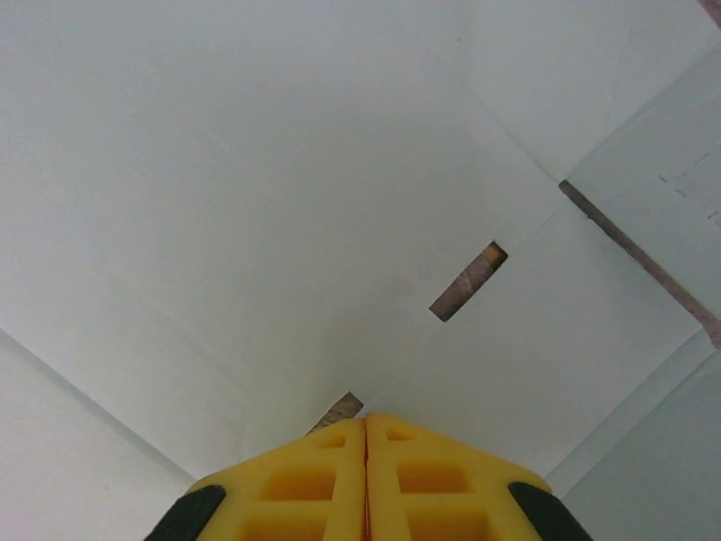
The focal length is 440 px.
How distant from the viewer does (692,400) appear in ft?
0.31

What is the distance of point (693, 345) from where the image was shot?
0.302 feet

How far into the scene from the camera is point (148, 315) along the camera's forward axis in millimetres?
93

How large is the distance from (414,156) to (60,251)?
76mm

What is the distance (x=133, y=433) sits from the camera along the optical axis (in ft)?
0.32

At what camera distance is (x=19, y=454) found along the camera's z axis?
0.311 feet

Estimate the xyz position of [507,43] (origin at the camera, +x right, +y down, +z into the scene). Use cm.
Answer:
(3.1, -4.8, 9.2)

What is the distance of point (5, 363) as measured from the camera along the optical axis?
9.2cm

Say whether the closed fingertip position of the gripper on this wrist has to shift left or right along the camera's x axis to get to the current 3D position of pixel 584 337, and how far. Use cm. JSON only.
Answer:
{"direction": "right", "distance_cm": 4.6}

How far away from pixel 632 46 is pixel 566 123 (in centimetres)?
2.3

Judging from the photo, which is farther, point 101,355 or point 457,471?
point 101,355

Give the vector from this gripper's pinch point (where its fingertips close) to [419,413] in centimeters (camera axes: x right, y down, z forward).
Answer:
(1.1, -0.4, 0.2)

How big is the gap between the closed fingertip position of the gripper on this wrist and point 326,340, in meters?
0.02

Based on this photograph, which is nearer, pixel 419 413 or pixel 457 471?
pixel 457 471

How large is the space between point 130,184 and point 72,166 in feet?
0.04

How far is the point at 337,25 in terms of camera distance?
8.8cm

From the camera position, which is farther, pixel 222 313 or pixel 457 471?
pixel 222 313

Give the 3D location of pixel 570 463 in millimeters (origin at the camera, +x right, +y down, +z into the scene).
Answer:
(46, 43, 96)

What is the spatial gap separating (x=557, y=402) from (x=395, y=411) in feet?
0.11

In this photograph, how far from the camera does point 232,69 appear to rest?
0.09 meters

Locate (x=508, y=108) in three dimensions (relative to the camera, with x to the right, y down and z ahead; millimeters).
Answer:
(31, -34, 93)

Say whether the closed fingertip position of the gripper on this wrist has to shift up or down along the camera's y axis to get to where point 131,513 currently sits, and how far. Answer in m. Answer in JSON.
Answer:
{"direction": "down", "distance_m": 0.020}

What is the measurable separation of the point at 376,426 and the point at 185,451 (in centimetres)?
4.6

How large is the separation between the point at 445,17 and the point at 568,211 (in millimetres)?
47

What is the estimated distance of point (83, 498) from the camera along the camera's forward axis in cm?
9.7
